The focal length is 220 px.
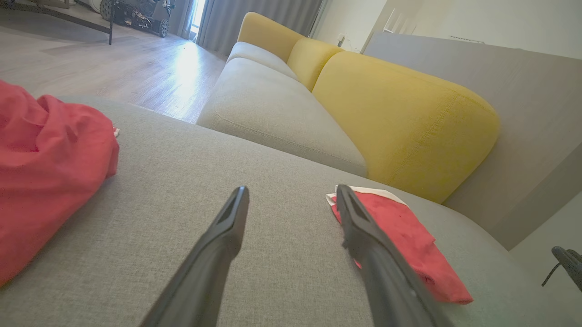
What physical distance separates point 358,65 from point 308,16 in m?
2.726

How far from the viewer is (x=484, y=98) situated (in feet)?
2.679

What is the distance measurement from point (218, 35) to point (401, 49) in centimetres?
279.0

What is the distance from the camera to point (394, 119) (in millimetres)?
773

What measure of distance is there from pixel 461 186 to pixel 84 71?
6.267ft

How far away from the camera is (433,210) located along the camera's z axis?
54.1cm

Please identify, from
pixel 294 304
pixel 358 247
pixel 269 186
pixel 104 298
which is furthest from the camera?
pixel 269 186

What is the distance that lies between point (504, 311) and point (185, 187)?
0.489 m

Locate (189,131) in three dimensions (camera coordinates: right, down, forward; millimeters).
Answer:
(-175, -73, 381)

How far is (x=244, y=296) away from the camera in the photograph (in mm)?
189

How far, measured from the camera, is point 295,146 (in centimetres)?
65.0

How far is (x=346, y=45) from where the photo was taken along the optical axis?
2.042 m

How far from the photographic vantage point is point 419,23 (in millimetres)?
1619

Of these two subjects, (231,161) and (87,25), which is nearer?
(231,161)

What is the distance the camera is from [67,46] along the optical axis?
1328mm

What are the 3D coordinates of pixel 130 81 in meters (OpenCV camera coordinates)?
(-0.955, -0.546, 1.287)

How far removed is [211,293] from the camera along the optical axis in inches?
2.45

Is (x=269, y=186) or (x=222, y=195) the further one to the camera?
(x=269, y=186)

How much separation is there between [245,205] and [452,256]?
430mm

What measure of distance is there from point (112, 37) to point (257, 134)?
7.110 ft

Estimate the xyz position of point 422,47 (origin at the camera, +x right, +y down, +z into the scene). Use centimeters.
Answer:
(71.6, -69.2, 118.8)

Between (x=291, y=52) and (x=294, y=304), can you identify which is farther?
(x=291, y=52)

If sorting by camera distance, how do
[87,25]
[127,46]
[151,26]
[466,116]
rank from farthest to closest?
[151,26] > [127,46] > [87,25] > [466,116]
